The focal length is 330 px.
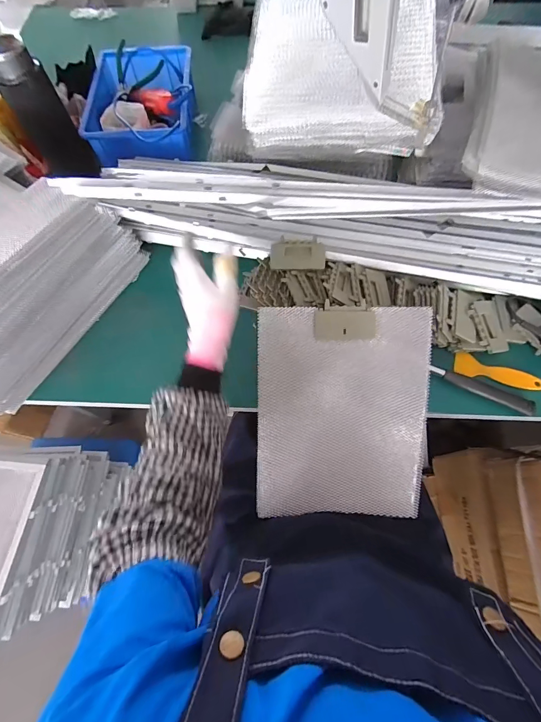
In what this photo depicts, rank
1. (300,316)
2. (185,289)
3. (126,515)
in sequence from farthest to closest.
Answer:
(300,316) → (185,289) → (126,515)

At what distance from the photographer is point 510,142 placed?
0.53m

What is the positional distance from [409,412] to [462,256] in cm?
26.5

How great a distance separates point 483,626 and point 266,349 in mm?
364

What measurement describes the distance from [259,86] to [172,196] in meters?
0.20

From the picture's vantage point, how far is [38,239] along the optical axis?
42.2 cm

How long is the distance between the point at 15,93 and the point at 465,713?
946 mm

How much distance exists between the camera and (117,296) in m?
0.59

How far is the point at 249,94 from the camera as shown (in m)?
0.47

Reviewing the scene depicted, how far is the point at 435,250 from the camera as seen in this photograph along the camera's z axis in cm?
53.5

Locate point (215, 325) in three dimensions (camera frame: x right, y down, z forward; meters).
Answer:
(-0.067, -0.044, 0.403)

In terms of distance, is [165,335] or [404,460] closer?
[404,460]

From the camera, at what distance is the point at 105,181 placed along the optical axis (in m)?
0.46

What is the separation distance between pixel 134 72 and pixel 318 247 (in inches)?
26.58

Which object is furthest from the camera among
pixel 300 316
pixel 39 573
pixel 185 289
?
pixel 39 573

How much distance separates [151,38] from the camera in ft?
3.10

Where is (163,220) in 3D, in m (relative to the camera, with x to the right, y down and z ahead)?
(-0.184, -0.241, 0.561)

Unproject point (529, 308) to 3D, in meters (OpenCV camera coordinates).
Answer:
(0.438, -0.089, 0.554)

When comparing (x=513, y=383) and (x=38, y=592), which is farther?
(x=38, y=592)

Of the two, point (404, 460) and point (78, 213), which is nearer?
point (78, 213)

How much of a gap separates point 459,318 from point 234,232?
15.59 inches

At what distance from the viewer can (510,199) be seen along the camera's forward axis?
487 millimetres

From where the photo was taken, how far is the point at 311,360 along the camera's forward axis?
497mm
